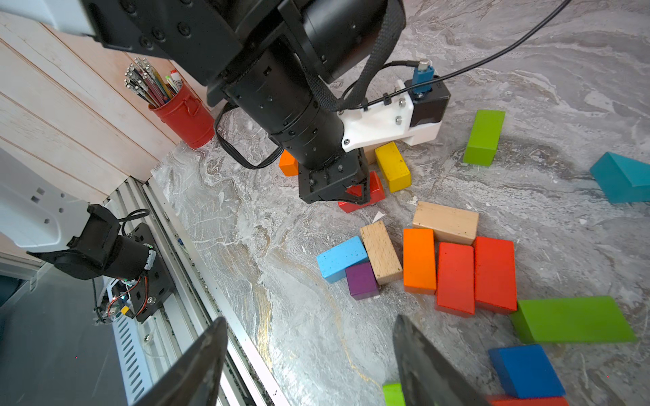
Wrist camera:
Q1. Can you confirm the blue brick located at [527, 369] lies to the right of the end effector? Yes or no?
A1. Yes

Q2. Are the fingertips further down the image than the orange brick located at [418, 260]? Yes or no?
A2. Yes.

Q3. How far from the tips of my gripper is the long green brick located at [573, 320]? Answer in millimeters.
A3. It's 224 millimeters.

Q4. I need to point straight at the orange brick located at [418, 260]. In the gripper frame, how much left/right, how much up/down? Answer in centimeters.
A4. The gripper should go 11.0 centimeters right and 7.0 centimeters down.

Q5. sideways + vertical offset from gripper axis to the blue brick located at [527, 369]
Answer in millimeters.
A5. To line the gripper up with the blue brick located at [527, 369] in its own frame, it should move 164 millimeters right and 97 millimeters down.

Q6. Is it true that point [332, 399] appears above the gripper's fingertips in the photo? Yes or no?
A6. No.

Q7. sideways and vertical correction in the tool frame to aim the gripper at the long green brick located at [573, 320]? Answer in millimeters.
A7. It's 205 millimeters right and 70 millimeters down.

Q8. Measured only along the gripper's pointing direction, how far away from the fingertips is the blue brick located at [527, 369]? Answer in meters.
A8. I'd say 0.040 meters.

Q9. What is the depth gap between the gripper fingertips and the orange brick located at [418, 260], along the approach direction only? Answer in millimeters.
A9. 124 millimeters ahead.

